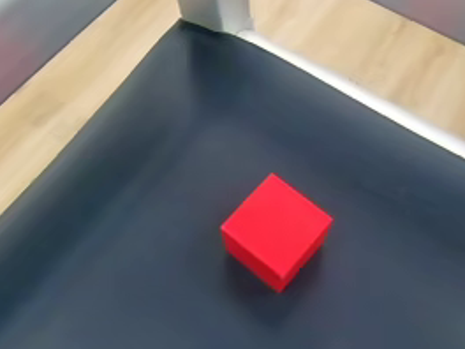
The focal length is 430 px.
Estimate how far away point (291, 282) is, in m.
0.179
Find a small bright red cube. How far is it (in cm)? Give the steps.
Position in the image: (277, 226)
Opposite edges: (242, 203), (308, 259)
Size in pixels = √((308 − 242)² + (259 − 203)²) = 87 px
Real size ≈ 3.2 cm
Distance = focal length × real size ÷ size in pixels = 430 × 3.2 ÷ 87 = 15.8 cm
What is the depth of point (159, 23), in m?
1.213
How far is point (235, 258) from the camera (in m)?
0.181
